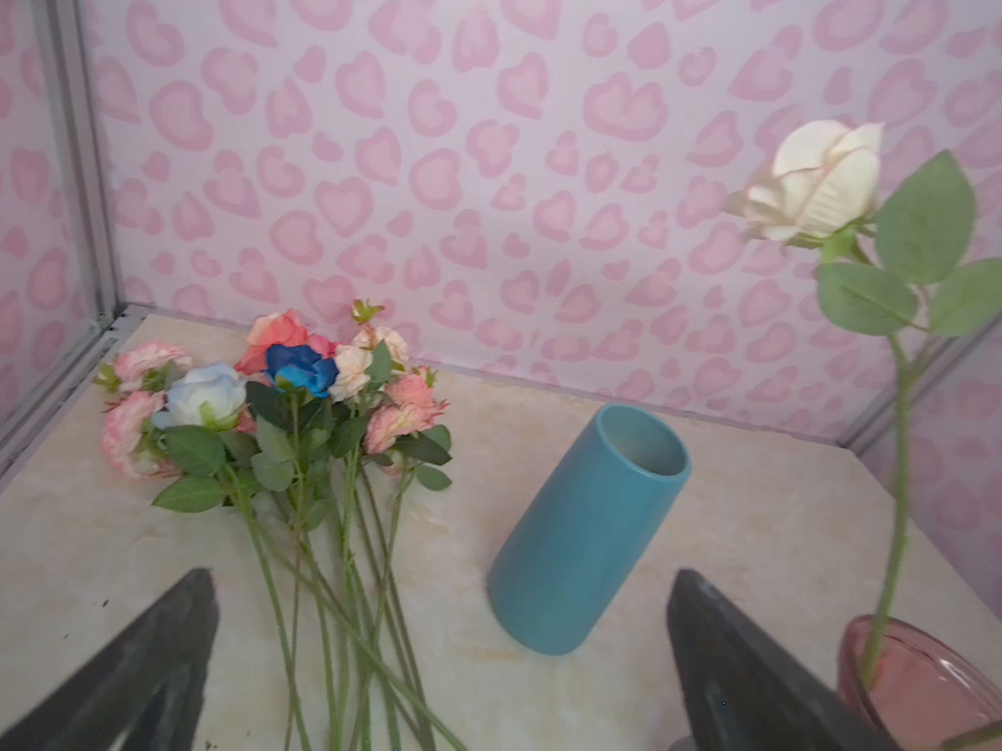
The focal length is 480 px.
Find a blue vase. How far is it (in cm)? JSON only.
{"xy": [580, 536], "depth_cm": 34.9}
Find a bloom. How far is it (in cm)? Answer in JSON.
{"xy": [813, 190], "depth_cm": 25.6}
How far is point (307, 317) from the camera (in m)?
0.690
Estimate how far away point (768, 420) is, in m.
0.808
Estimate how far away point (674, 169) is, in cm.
58.9
